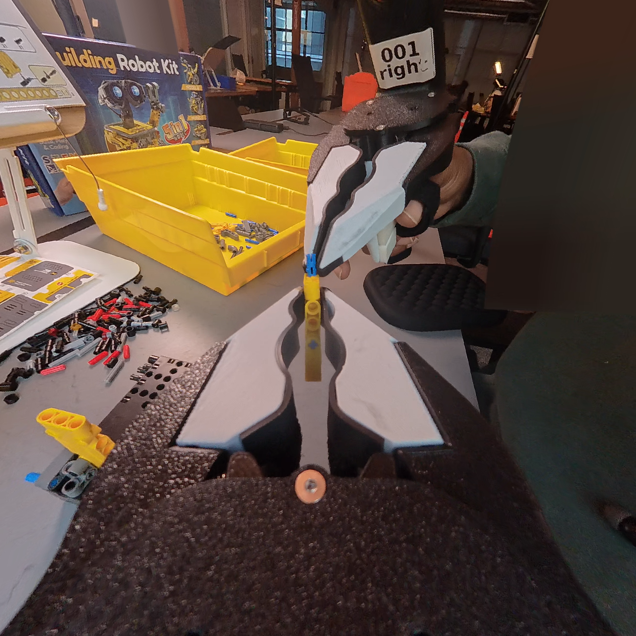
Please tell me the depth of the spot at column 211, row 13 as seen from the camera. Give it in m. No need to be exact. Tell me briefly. Maybe 3.93 m.
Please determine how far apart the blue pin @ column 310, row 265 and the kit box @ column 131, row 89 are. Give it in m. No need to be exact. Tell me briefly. Approximately 0.56 m.
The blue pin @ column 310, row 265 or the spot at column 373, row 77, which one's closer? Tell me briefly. The blue pin @ column 310, row 265 is in front.
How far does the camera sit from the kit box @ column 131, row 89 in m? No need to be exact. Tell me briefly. 0.44 m.
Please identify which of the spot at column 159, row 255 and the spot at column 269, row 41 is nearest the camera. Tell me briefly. The closer one is the spot at column 159, row 255.
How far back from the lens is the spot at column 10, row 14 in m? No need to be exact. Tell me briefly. Close to 0.25 m.
